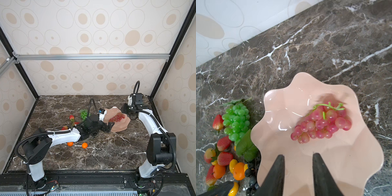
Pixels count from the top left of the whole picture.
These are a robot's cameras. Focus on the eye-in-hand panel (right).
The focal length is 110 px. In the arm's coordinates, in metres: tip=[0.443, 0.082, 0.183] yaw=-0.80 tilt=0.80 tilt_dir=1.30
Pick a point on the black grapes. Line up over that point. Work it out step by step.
Black grapes: at (250, 171)
Spot straight below the gripper: (331, 137)
Offset right in the picture ≈ -0.202 m
Offset up in the picture ≈ -0.087 m
Picture right, in the arm's axes = (cos(yaw), sin(yaw)) = (cos(-0.80), sin(-0.80)) = (0.697, -0.717)
Picture up, in the arm's axes = (-sin(yaw), cos(yaw)) = (0.717, 0.697)
Move = offset right × picture right + offset up × picture up = -0.202 × (0.697, -0.717) + (-0.087) × (0.717, 0.697) = (-0.203, 0.084) m
Goal = tip + move = (0.443, 0.082) + (-0.203, 0.084) = (0.240, 0.166) m
Distance to move = √((-0.203)² + 0.084²) = 0.220 m
Lined up already (within 0.02 m)? 0.220 ≥ 0.02, so no
